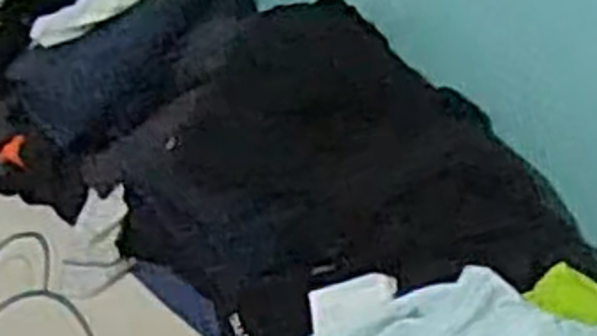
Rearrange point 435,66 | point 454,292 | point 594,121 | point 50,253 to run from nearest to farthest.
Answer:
point 454,292, point 594,121, point 435,66, point 50,253

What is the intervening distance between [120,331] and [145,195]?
0.147 meters

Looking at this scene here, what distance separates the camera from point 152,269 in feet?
3.771

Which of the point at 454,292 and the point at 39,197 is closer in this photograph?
the point at 454,292

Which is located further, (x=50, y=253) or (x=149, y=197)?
(x=50, y=253)

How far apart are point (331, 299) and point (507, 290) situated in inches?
6.08

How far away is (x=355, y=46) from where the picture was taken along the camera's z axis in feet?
3.449

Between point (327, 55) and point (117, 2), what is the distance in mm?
322

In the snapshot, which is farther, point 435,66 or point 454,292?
point 435,66

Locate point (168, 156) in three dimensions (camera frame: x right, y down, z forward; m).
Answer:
(-0.123, -0.011, 1.075)

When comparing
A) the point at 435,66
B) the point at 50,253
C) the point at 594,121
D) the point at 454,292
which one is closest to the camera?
the point at 454,292

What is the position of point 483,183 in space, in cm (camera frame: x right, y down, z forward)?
(14.2, 1.2, 86.7)

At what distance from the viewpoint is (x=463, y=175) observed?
873mm

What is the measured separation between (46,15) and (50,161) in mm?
183

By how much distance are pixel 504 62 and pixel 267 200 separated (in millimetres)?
240

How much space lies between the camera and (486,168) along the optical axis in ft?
2.859

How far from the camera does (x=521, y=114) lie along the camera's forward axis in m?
0.944

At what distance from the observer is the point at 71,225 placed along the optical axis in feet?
4.089

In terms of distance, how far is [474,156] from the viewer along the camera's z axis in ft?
2.893

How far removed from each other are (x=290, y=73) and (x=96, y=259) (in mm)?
310

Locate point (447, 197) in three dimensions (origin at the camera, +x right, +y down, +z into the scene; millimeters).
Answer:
(115, 23, 868)

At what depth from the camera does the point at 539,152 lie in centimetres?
92.5

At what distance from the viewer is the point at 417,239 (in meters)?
0.861
